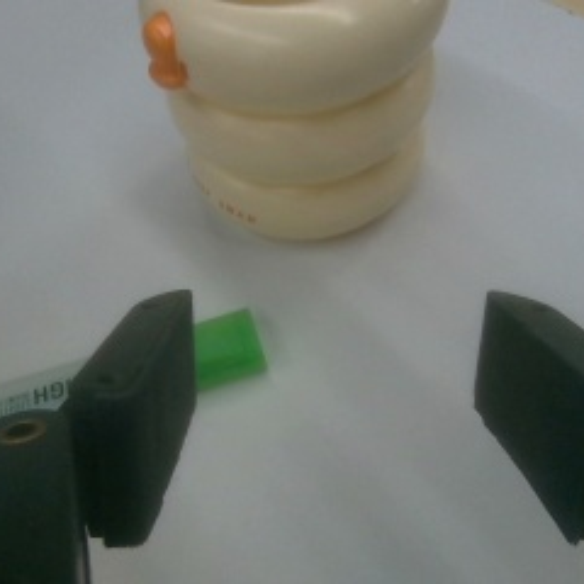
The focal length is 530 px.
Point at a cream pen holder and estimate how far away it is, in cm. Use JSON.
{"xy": [295, 79], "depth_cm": 15.4}
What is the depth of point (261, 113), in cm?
17.0
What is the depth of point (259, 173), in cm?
19.2
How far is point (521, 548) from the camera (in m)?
0.16
